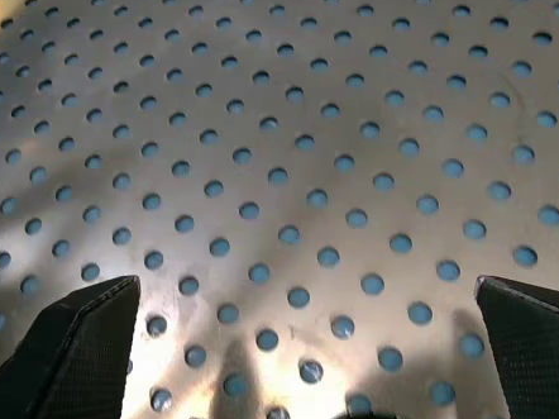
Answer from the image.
1. What distance is the surface at (43, 166) from the camera at, in inches? Use a full sentence.
The camera is separated from the surface at (43, 166) by 7.2 inches.
2. How far off is the surface at (296, 286) from whoever took this picture, in inches? Use a full sentence.
The distance from the camera to the surface at (296, 286) comes out to 5.9 inches.
3. Tell me the distance from the viewpoint to the surface at (120, 272). Report lengths in inches. Use a full sentence.
Seen from the camera, the surface at (120, 272) lies at a depth of 6.2 inches.
